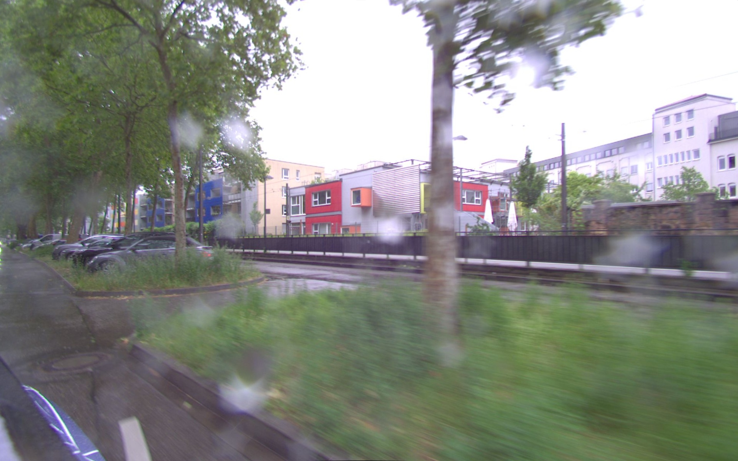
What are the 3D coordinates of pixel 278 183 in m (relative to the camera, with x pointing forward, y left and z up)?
(58.59, 12.89, 6.74)

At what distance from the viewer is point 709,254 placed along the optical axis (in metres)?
7.91

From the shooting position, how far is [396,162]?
3441 cm

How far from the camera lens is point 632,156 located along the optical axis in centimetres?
7189

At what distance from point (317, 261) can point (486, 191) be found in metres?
31.8

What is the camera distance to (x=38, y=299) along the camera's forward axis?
963cm

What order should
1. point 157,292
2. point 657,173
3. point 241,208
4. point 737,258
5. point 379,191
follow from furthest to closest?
point 657,173 > point 241,208 > point 379,191 > point 157,292 > point 737,258

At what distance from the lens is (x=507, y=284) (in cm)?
1050

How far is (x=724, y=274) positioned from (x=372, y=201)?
97.3 feet

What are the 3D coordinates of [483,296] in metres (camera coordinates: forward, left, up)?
(11.93, -3.75, -2.04)

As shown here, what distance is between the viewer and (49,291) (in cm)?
1102

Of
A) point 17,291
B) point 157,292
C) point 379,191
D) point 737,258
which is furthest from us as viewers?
point 379,191

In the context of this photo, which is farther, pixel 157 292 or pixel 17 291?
pixel 17 291

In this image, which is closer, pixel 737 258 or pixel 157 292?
pixel 737 258

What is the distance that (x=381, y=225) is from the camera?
117ft

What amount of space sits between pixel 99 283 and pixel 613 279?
1281 centimetres

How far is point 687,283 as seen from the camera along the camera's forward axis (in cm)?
805

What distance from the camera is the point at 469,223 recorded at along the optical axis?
33369 mm

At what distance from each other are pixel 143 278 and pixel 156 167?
1171cm

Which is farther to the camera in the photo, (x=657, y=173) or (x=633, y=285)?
(x=657, y=173)

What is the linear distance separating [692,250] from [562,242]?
2668 millimetres

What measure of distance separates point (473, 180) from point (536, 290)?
3983 centimetres

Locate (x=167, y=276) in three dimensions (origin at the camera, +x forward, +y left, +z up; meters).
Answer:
(10.18, 5.19, -1.20)
